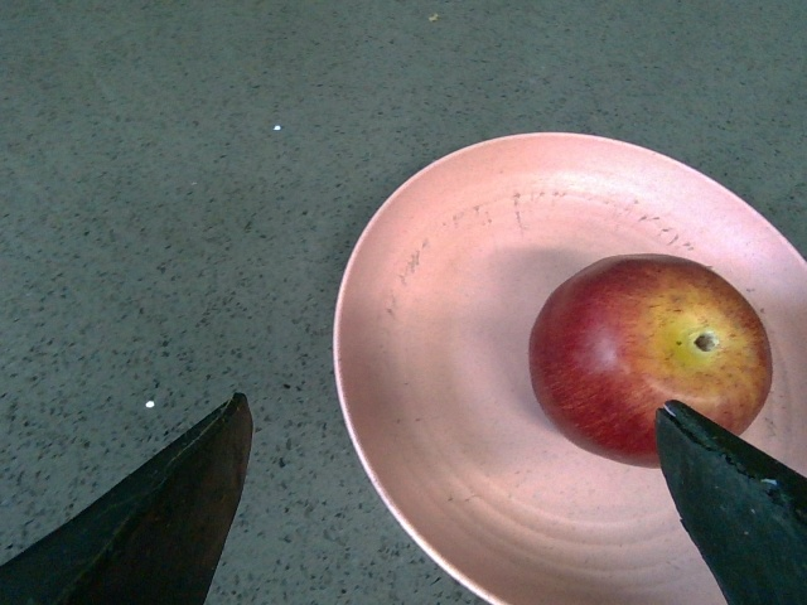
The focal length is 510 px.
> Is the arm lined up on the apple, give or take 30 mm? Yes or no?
no
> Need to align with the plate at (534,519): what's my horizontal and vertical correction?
About 44 mm right and 103 mm down.
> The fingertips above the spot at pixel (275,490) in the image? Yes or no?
Yes.
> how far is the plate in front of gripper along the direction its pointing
About 54 mm along the axis.
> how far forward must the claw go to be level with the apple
I'd say 60 mm.
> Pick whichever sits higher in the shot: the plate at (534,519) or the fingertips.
In the shot, the fingertips appear higher than the plate at (534,519).
